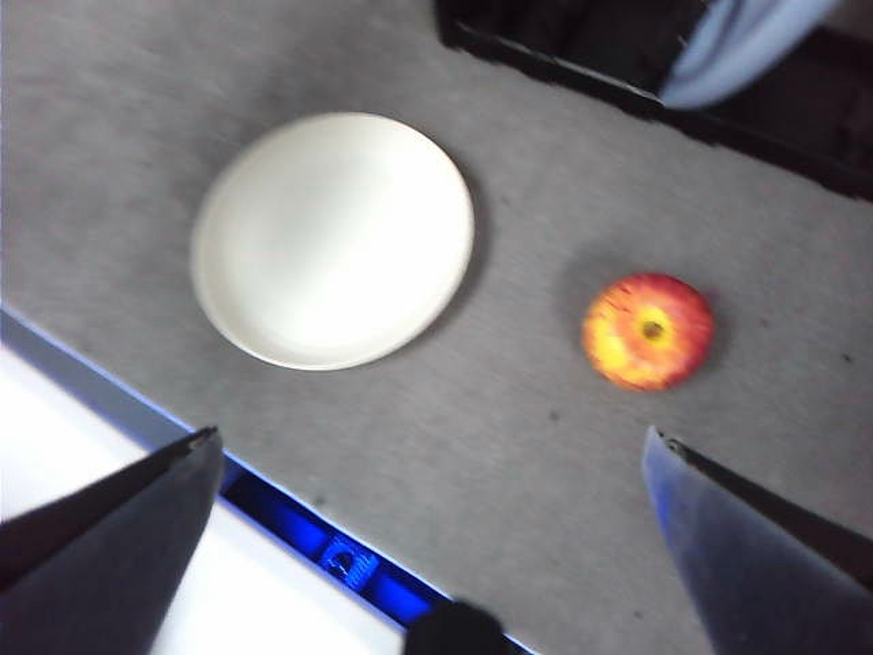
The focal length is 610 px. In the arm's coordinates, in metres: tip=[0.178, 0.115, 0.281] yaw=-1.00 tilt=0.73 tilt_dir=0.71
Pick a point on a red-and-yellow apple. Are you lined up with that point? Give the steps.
Red-and-yellow apple: at (648, 332)
Where the gripper would land, going straight down: (494, 514)
Error right in the picture ≈ 0.092 m
Error up in the picture ≈ 0.097 m
Picture right, in the arm's axes = (cos(yaw), sin(yaw)) = (cos(-1.00), sin(-1.00)) = (0.540, -0.841)
Picture up, in the arm's axes = (-sin(yaw), cos(yaw)) = (0.841, 0.540)
Move = error right * picture right + error up * picture up = 0.092 * (0.540, -0.841) + 0.097 * (0.841, 0.540) = (0.131, -0.025) m
Target = tip + move = (0.178, 0.115) + (0.131, -0.025) = (0.309, 0.090) m
Length of the move = sqrt(0.131^2 + (-0.025)^2) = 0.133 m
Lined up (within 0.02 m)? 0.133 >= 0.02, so no
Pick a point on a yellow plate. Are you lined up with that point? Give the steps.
Yellow plate: at (334, 239)
Where the gripper would land, going straight down: (494, 514)
Error right in the picture ≈ -0.116 m
Error up in the picture ≈ 0.197 m
Picture right, in the arm's axes = (cos(yaw), sin(yaw)) = (cos(-1.00), sin(-1.00)) = (0.540, -0.841)
Picture up, in the arm's axes = (-sin(yaw), cos(yaw)) = (0.841, 0.540)
Move = error right * picture right + error up * picture up = -0.116 * (0.540, -0.841) + 0.197 * (0.841, 0.540) = (0.103, 0.204) m
Target = tip + move = (0.178, 0.115) + (0.103, 0.204) = (0.281, 0.319) m
Length of the move = sqrt(0.103^2 + 0.204^2) = 0.229 m
Lined up (within 0.02 m)? 0.229 >= 0.02, so no
